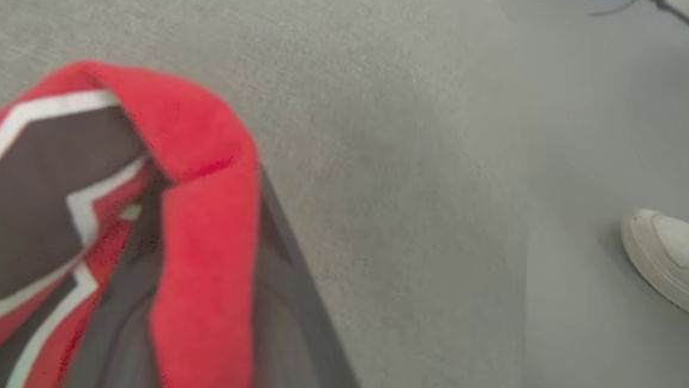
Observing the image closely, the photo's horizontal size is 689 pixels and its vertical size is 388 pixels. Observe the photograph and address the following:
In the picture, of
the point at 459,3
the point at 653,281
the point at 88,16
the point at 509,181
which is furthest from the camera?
the point at 653,281

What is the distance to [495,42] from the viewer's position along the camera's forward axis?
0.413 meters

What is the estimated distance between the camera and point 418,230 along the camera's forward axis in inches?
11.41

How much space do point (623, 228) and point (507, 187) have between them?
880mm

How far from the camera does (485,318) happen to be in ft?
0.912

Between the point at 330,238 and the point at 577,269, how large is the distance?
2.803 ft

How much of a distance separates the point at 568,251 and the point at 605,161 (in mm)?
248

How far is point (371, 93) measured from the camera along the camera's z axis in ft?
1.084

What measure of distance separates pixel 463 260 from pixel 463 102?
0.360 feet

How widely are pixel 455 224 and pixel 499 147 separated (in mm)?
71

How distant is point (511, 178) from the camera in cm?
33.8

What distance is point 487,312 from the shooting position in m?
0.280

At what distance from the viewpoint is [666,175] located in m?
1.221

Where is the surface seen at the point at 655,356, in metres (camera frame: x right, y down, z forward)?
(0.443, 0.231, 0.954)

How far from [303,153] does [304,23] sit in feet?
0.340

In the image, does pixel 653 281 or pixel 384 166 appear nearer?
pixel 384 166

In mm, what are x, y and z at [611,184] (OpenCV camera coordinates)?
(479, -22, 1165)

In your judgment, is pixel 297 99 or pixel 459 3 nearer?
pixel 297 99

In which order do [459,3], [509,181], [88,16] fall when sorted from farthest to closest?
[459,3] → [509,181] → [88,16]

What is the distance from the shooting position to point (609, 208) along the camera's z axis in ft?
3.718

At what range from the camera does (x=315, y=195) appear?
270 mm

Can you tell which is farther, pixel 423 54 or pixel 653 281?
pixel 653 281

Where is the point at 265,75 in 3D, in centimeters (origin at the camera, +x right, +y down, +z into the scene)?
(-4.1, -6.2, 30.1)
